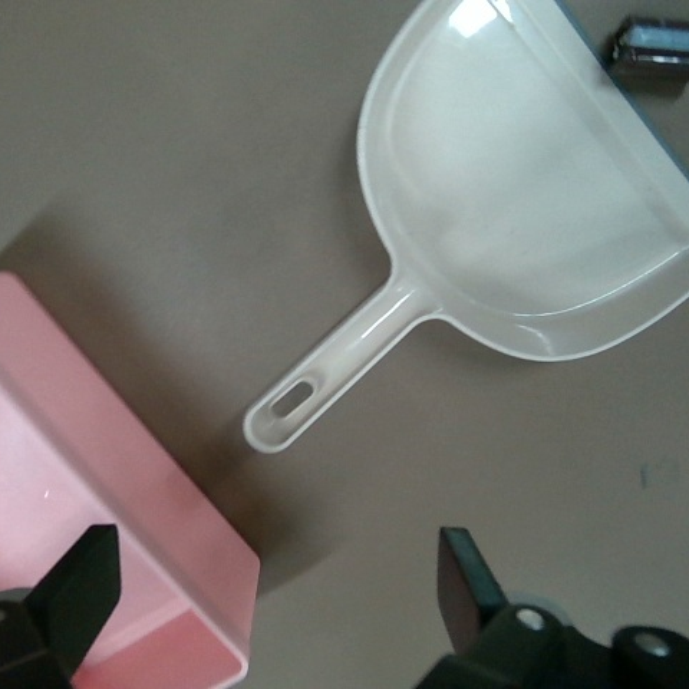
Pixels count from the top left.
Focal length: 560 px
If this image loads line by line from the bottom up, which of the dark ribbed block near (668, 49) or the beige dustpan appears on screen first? the beige dustpan
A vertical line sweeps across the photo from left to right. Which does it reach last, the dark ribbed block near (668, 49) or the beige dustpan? the dark ribbed block
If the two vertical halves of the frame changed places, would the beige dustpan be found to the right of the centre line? no
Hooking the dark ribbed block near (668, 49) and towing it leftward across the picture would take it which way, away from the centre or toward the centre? toward the centre
